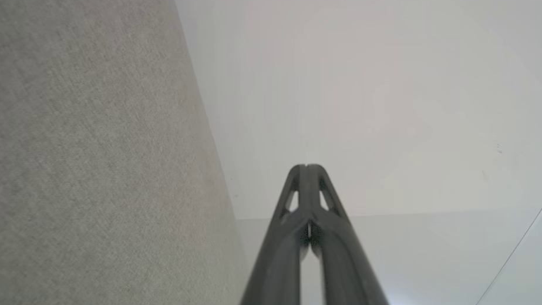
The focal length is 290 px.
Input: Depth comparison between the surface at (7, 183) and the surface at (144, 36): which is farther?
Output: The surface at (144, 36).
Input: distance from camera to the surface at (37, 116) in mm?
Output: 159 mm.
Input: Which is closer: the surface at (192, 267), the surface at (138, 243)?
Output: The surface at (138, 243).
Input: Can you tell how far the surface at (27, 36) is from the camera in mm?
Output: 151 mm.
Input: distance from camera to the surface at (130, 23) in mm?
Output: 228 mm.
